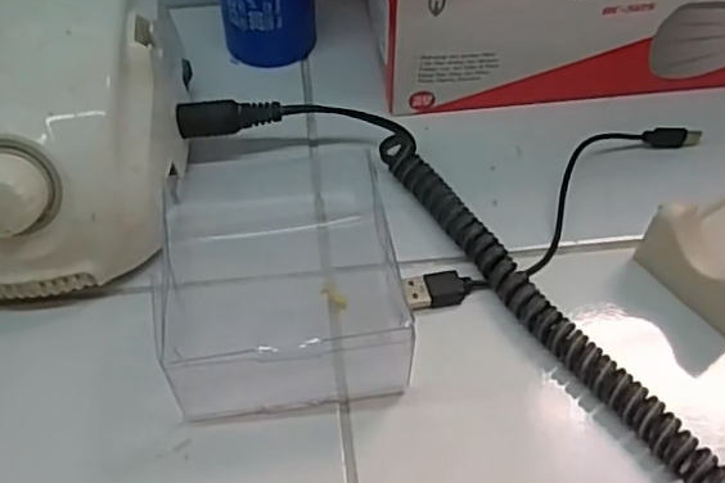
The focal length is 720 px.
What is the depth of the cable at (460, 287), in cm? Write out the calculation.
Edges: (429, 308), (661, 127)
Actual size ≈ 12.5 cm
Size in the image = √((661 − 429)² + (308 − 127)²) = 294 px
Distance = focal length × actual size / size in the image = 720 × 12.5 / 294 = 30.6 cm
